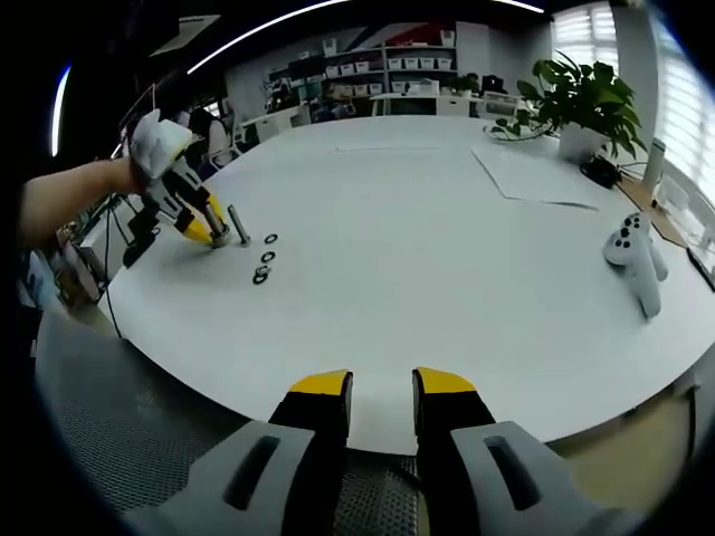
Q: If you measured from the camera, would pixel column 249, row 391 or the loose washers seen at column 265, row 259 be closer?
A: pixel column 249, row 391
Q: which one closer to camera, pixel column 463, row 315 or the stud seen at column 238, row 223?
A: pixel column 463, row 315
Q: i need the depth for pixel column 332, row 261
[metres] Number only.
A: 0.241
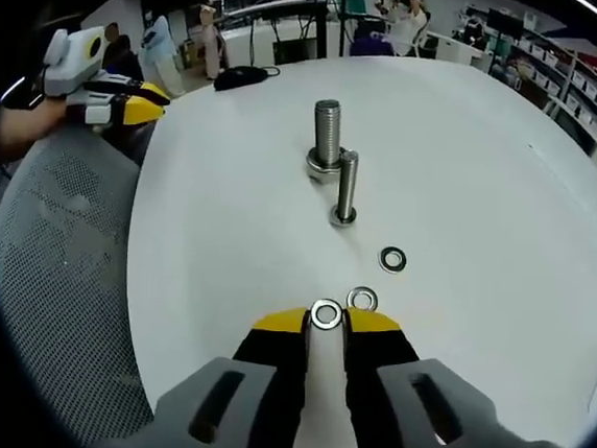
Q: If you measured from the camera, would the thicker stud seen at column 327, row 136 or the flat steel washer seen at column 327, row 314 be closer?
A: flat steel washer
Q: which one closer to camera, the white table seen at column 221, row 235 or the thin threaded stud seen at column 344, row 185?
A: thin threaded stud
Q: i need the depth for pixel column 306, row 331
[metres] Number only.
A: 0.098
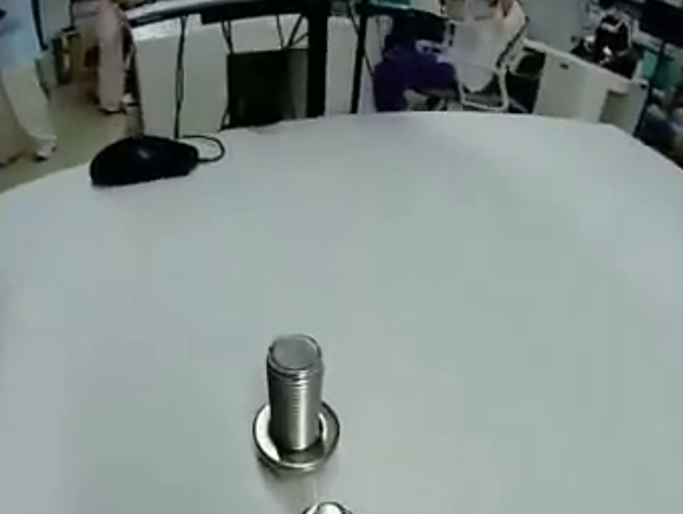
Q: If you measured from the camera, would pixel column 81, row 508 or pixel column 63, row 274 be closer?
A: pixel column 81, row 508
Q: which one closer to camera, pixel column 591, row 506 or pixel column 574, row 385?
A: pixel column 591, row 506
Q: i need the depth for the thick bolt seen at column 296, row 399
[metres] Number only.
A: 0.136
